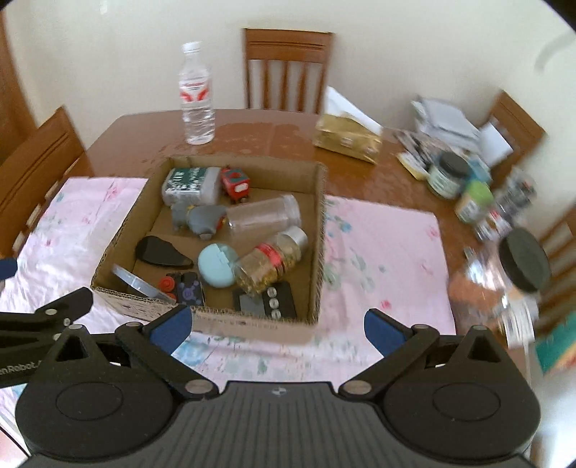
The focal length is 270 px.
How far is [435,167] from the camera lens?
1.433ft

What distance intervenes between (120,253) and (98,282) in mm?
54

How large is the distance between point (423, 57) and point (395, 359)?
1360mm

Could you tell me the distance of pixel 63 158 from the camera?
491 mm

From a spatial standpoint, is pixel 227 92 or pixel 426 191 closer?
pixel 426 191

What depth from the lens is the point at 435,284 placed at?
0.34 m

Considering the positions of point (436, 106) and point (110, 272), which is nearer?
point (110, 272)

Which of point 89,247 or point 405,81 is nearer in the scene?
point 89,247

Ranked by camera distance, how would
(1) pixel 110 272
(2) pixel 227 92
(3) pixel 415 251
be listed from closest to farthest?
(1) pixel 110 272, (3) pixel 415 251, (2) pixel 227 92

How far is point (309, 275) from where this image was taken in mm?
331

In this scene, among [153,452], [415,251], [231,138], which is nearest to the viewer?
[153,452]

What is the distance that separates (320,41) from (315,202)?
3.073ft

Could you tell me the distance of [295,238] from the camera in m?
0.31

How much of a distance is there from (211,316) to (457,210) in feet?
1.53

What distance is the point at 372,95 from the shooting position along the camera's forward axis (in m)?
1.09

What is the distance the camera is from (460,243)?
39.4 cm

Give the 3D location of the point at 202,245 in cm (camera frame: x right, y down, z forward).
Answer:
(-10.4, -0.3, 35.1)

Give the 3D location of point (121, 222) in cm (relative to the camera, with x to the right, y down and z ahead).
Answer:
(-26.4, -4.2, 38.9)

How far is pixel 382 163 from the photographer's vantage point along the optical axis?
50.8 cm

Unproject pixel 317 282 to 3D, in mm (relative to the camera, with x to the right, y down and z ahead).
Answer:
(37, 35, 262)

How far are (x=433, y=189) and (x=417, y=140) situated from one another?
183 mm

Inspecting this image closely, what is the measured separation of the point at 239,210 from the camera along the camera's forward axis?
1.074 feet

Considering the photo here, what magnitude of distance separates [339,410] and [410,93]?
1407 millimetres
